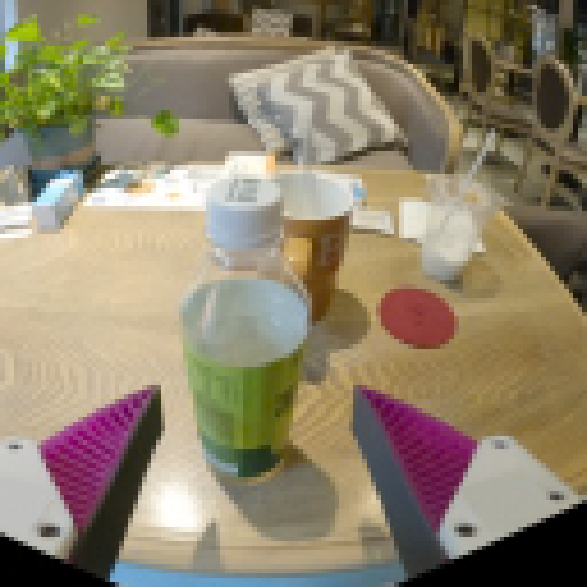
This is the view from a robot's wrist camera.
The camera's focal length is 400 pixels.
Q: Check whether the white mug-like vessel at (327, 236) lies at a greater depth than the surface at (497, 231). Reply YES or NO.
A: NO
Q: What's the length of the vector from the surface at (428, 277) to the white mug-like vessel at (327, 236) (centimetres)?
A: 20.9 centimetres
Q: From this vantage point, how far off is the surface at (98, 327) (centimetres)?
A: 37.3 centimetres
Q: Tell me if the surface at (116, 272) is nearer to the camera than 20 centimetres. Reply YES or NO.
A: NO
